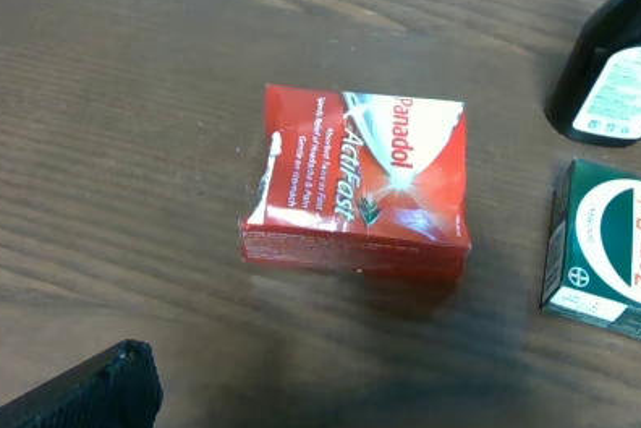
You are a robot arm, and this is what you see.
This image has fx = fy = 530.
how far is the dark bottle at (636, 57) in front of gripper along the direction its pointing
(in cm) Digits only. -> 14.3
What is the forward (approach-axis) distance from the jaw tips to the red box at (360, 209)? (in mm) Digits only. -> 97
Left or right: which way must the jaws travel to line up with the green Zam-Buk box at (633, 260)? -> right
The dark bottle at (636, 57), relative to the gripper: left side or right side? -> right
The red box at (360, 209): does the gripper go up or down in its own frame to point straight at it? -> down
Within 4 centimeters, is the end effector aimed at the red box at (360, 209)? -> Yes
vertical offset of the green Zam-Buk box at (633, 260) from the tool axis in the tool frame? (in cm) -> down by 4.2
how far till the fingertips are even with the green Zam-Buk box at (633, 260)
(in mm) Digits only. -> 94
